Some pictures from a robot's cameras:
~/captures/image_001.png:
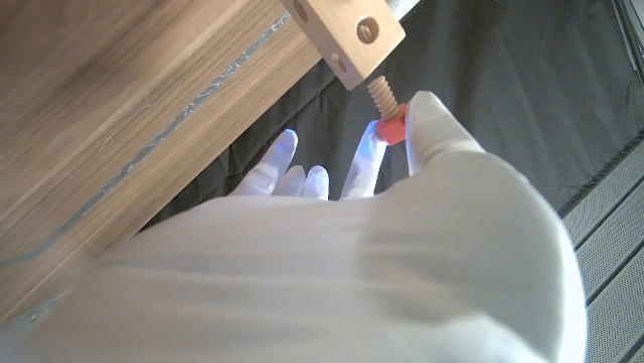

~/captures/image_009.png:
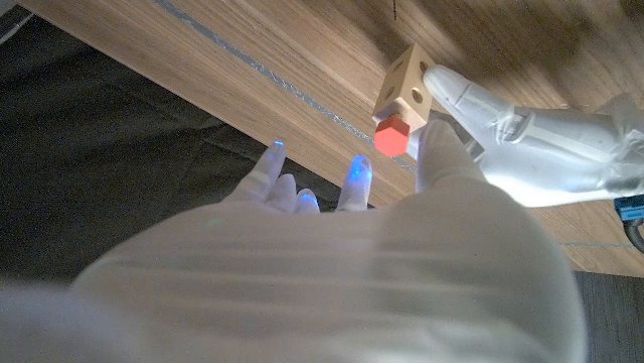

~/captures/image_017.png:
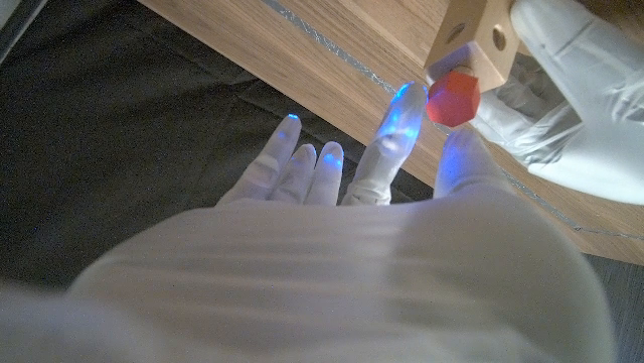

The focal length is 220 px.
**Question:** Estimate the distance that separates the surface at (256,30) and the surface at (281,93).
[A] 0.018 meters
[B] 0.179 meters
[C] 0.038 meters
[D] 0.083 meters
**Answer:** [B]

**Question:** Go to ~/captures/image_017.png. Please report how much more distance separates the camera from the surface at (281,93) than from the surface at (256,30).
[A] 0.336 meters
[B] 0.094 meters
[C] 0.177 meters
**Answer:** [C]

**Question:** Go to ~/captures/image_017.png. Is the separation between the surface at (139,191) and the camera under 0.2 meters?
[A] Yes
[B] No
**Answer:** [B]

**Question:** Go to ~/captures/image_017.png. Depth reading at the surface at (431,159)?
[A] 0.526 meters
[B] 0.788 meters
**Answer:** [A]

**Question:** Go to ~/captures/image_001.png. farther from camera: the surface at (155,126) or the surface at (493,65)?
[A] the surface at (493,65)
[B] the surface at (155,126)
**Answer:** [A]

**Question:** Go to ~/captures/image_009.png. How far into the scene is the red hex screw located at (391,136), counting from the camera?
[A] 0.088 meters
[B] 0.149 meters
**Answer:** [B]

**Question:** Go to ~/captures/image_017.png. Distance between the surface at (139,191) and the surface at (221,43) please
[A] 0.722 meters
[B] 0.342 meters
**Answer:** [B]

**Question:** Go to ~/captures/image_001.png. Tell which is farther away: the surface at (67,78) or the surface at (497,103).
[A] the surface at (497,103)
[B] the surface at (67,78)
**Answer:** [A]

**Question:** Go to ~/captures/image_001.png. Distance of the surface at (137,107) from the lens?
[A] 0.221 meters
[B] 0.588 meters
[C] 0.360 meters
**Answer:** [A]

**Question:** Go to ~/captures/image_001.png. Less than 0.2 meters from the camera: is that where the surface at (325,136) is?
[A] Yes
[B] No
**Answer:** [B]

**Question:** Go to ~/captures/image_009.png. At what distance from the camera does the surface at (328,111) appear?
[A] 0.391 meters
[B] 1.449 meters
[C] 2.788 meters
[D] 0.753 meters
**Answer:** [A]

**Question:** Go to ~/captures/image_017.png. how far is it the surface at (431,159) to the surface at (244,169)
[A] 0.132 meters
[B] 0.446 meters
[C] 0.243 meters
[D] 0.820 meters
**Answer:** [B]

